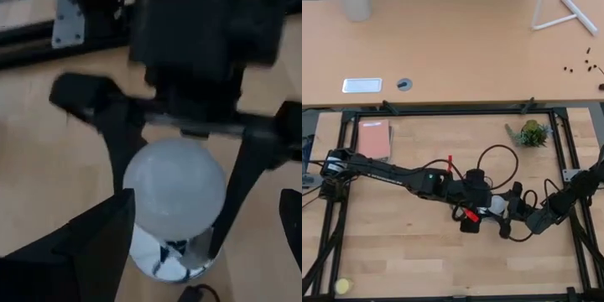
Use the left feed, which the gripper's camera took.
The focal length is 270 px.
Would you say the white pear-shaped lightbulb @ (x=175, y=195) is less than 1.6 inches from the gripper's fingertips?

yes

